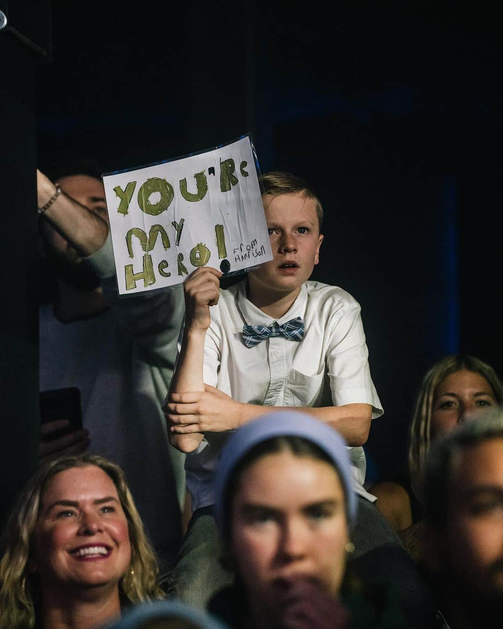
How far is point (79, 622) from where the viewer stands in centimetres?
479

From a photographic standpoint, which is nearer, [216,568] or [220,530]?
[220,530]

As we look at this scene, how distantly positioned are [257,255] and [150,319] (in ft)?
7.59

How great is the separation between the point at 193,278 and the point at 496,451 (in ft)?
6.98

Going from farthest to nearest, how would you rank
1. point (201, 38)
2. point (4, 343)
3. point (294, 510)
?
1. point (201, 38)
2. point (4, 343)
3. point (294, 510)

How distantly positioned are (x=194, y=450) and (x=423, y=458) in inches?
45.3

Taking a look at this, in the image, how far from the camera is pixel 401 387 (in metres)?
7.96

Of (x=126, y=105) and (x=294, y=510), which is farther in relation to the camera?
(x=126, y=105)

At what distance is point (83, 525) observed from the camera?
16.0 feet

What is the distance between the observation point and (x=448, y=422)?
6.21 meters

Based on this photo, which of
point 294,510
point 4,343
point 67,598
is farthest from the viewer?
point 4,343

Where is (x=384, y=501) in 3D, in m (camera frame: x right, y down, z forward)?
(0.47, 0.66, 6.48)

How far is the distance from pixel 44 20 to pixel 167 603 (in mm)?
4014

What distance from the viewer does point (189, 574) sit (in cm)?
493

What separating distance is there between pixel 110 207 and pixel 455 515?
8.38 feet

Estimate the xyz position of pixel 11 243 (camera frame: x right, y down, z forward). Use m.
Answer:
(-0.80, -0.24, 6.05)

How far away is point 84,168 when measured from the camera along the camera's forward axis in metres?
8.51

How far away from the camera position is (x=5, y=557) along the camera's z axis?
5094 mm

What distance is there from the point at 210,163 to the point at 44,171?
3.13 meters

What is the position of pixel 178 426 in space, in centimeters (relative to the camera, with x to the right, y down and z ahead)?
(-21, 32, 516)

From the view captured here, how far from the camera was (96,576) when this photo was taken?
4762 millimetres

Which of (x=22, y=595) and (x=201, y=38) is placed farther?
(x=201, y=38)

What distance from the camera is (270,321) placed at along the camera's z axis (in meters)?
5.80
